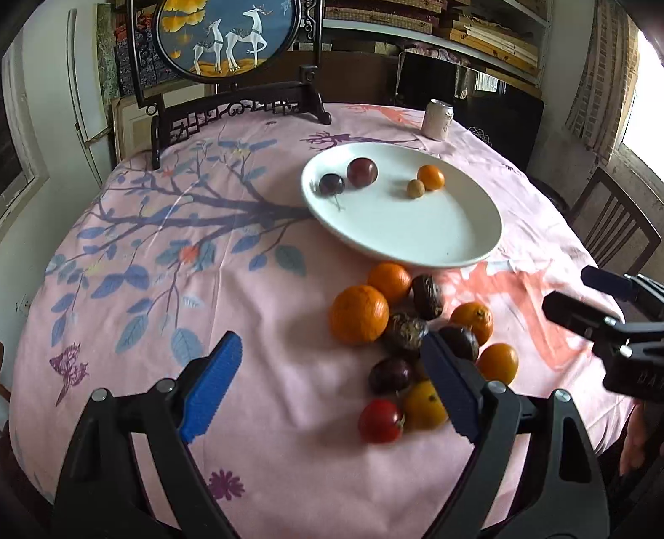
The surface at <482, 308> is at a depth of 18.6 cm.
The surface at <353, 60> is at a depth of 90.3 cm.
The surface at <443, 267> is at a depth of 21.2 cm.
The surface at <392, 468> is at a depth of 13.4 cm.
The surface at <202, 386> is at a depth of 7.3 cm.
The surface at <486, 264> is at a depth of 26.3 cm.
